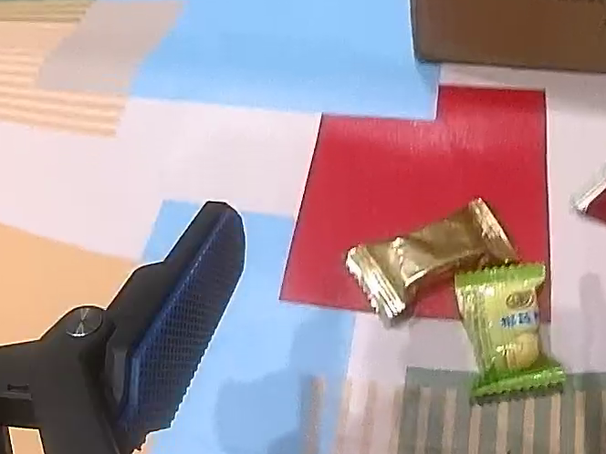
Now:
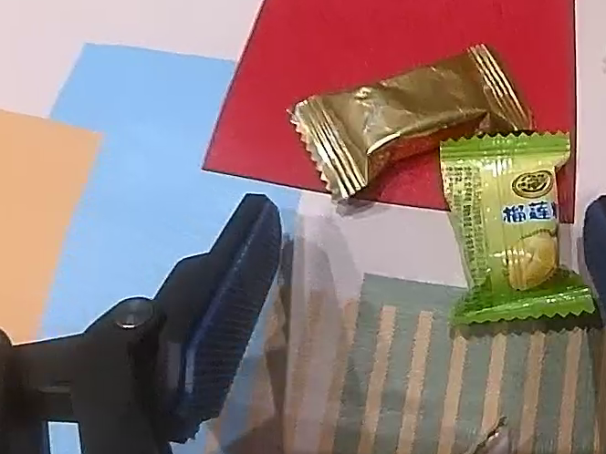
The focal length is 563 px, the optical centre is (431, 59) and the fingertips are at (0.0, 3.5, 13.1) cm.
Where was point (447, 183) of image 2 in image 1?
[461, 302]
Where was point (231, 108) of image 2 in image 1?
[296, 254]
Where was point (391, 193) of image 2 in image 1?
[421, 311]
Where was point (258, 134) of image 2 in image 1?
[320, 274]
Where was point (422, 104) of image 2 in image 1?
[439, 248]
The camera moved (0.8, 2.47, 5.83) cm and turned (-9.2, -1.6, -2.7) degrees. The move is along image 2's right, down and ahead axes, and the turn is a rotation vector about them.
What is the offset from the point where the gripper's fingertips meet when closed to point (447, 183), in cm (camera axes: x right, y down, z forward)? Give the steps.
Same point in image 1: (461, 302)
Lens distortion: too large to triangulate
Depth by eye ≈ 13.0 cm
Right of the camera = (x - centre x) · depth / focal length = (447 - 431) · 13.0 / 563 = 0.4 cm
Down from the camera = (y - centre y) · depth / focal length = (183 - 59) · 13.0 / 563 = 2.9 cm
Offset = (right, down, depth) - fingertips = (0.4, 2.9, 13.0) - (0.0, 3.5, 13.1) = (0.4, -0.6, -0.1) cm
Is that point where the fingertips would close? yes
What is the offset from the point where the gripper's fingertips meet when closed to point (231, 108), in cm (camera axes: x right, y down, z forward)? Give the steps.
Same point in image 1: (296, 254)
Lens distortion: significant, but it mostly cancels in the depth
Without the rotation = (296, 254) rotated by (9.2, 1.6, 2.7) degrees = (311, 151)
Disparity in x = 311 - 231 = 80 px
Pixels from centre = 311 - 431 = -120 px
Depth = (focal length · move right - pixels from centre · move ahead) / disparity = (563 · 0.8 - (-120) · 5.83) / 80 = (450.4 - (-699.6)) / 80 = 1150 / 80 = 14.4 cm
Right of the camera ≈ -5.4 cm
Down from the camera ≈ 1.3 cm
Offset = (right, down, depth) - fingertips = (-5.4, 1.3, 14.4) - (0.0, 3.5, 13.1) = (-5.4, -2.2, 1.3) cm
Is that point where the fingertips would close? no
